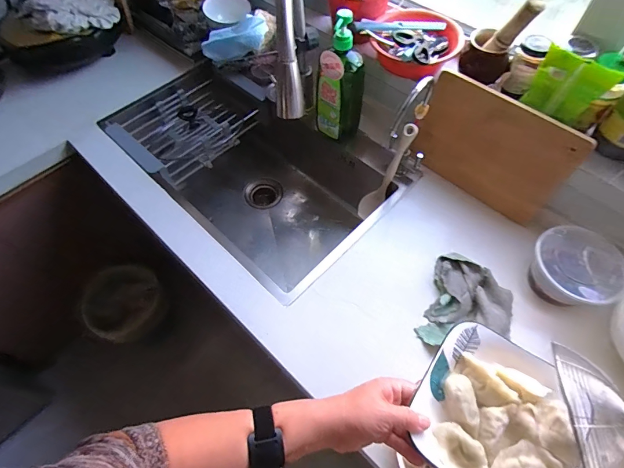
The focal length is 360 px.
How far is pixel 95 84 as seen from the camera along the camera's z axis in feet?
3.467

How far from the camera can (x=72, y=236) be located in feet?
4.018

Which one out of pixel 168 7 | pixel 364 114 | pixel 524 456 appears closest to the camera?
pixel 524 456

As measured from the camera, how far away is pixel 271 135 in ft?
3.806

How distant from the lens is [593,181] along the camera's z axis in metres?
0.689

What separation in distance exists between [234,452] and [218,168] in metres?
0.956

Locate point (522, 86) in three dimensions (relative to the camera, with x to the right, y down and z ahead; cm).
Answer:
(40.0, -28.2, 68.0)

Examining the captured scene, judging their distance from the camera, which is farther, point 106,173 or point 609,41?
point 106,173

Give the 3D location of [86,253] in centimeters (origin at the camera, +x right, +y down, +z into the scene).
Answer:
(-82.1, 7.0, 130.4)

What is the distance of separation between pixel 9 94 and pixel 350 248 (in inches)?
35.41

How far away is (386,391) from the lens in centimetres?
40.9

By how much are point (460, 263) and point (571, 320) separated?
0.724 feet

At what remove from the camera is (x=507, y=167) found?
715mm

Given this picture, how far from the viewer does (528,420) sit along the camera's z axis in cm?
39.8

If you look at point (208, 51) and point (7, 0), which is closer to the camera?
point (208, 51)

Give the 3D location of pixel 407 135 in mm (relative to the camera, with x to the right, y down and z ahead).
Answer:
(182, -188, 681)

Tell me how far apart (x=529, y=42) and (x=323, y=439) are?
756 mm

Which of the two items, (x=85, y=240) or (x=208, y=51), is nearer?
(x=208, y=51)

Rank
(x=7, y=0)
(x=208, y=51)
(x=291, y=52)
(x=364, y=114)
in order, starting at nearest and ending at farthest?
(x=291, y=52), (x=208, y=51), (x=364, y=114), (x=7, y=0)

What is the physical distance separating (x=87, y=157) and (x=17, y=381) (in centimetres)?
81.3

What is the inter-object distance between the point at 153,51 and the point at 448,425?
53.54 inches

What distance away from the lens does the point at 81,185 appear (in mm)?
1102

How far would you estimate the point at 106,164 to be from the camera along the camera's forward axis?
0.923m
